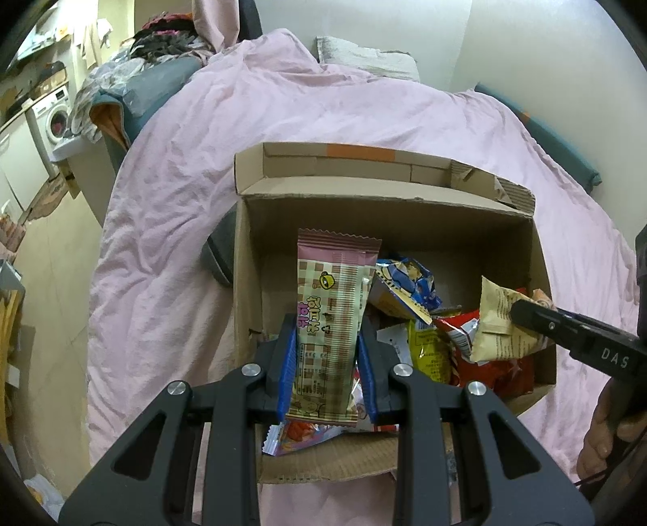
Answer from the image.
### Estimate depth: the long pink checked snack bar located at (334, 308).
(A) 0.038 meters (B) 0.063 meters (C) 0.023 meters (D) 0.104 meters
D

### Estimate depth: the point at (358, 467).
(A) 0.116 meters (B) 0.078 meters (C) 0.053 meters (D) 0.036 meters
A

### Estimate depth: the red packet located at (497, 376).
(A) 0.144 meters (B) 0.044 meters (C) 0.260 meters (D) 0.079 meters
A

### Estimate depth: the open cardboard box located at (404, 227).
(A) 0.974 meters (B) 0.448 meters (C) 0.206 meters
C

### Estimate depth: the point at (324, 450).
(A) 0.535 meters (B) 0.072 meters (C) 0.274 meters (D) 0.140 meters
D

